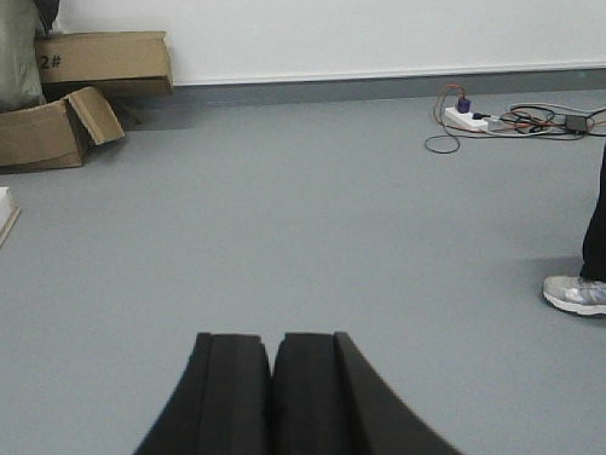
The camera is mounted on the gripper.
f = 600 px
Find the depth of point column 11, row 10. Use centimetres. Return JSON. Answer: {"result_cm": 204.1}
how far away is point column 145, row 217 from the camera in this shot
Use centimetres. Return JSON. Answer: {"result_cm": 190.9}
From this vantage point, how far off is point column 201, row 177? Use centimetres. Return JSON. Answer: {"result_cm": 214.2}
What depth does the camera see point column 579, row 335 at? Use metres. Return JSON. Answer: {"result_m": 1.463}
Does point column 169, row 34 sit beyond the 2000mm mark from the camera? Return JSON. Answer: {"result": true}
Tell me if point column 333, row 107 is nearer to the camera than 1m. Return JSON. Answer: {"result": false}
